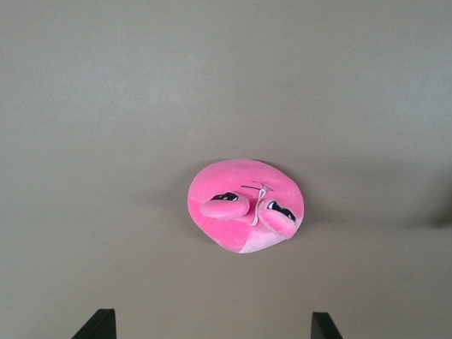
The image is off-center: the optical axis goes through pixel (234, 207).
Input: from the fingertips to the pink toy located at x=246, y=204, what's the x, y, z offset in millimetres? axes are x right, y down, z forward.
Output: (25, -66, 260)
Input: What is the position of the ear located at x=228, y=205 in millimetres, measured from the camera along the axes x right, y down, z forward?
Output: (-7, -2, 415)
